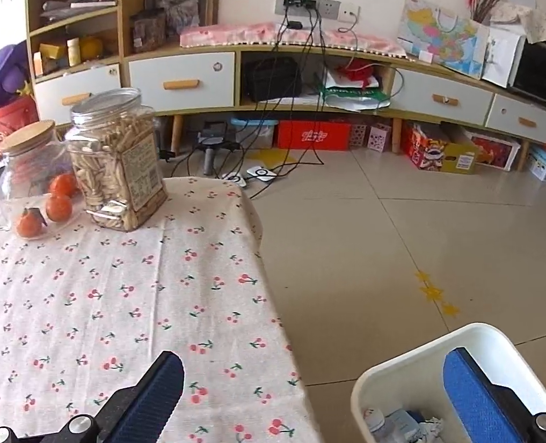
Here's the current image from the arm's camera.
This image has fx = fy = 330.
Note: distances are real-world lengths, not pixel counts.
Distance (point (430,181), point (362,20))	74cm
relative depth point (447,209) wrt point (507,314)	35cm
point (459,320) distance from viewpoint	64cm
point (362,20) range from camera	117cm
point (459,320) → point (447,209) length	48cm
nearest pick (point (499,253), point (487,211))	Point (499,253)
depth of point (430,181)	114cm
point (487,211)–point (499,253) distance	25cm
